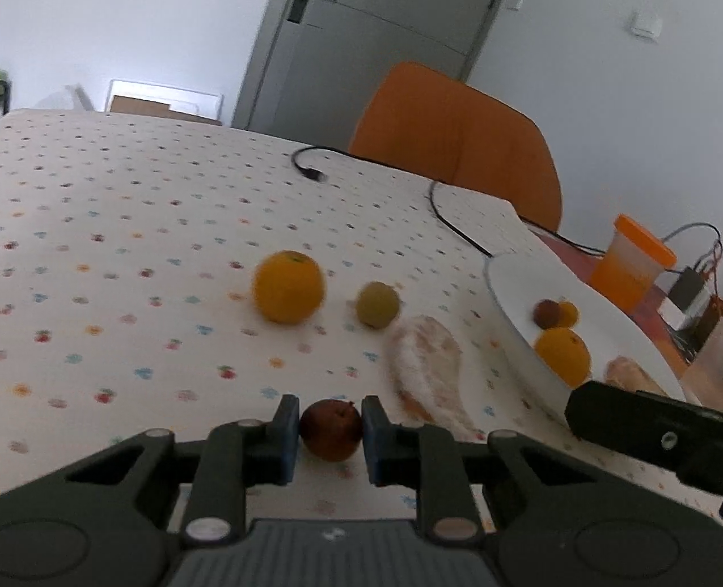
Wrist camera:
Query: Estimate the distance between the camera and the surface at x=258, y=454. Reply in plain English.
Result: Somewhere near 9.4 cm.
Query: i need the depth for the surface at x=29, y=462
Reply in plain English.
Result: Close to 10.7 cm.
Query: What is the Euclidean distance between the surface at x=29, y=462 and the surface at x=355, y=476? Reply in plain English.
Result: It comes to 13.0 cm.
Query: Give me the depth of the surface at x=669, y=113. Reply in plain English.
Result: 79.2 cm, roughly.
